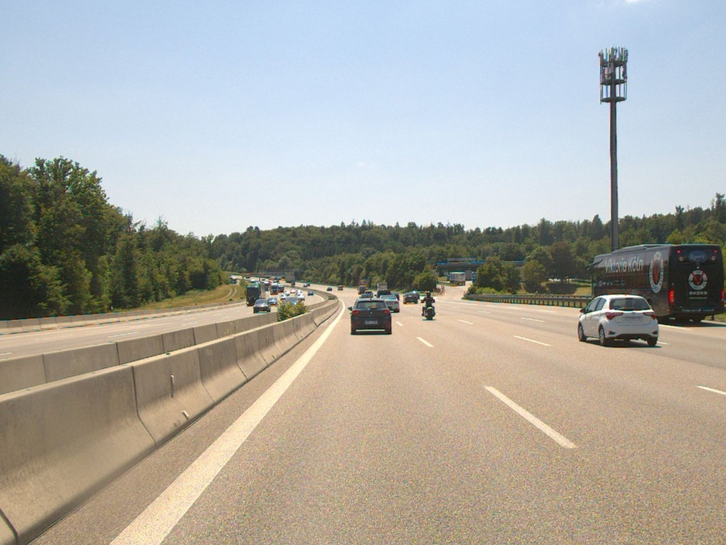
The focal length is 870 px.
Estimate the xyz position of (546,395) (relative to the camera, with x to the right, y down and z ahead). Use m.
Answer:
(3.04, 1.96, 14.30)

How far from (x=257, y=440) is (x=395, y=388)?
604cm

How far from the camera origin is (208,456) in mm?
8950

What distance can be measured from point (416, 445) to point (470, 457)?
36.3 inches

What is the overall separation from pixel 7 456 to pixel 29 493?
375 mm

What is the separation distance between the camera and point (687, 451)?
9103 millimetres

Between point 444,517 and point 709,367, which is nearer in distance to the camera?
point 444,517

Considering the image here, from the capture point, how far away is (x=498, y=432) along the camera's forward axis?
10477 millimetres

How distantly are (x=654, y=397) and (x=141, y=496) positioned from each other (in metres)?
9.55

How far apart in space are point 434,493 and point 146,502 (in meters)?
2.33

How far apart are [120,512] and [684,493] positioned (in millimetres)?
4531

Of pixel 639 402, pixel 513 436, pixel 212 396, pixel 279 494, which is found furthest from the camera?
pixel 639 402

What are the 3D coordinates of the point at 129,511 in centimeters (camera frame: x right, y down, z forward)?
(-177, 173, 660)

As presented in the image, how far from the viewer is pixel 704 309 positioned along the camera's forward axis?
3760cm

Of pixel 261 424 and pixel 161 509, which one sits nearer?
pixel 161 509

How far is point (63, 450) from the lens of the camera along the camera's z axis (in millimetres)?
6475

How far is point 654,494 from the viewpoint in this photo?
23.1 ft

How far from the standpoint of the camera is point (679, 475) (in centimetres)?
778

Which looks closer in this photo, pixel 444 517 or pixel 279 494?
pixel 444 517

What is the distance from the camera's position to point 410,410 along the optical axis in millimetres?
12662

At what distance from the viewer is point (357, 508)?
22.1ft

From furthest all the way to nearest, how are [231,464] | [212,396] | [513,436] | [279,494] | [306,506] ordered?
[212,396] → [513,436] → [231,464] → [279,494] → [306,506]

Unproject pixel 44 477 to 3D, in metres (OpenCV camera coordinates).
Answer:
(-2.19, 1.34, 6.01)
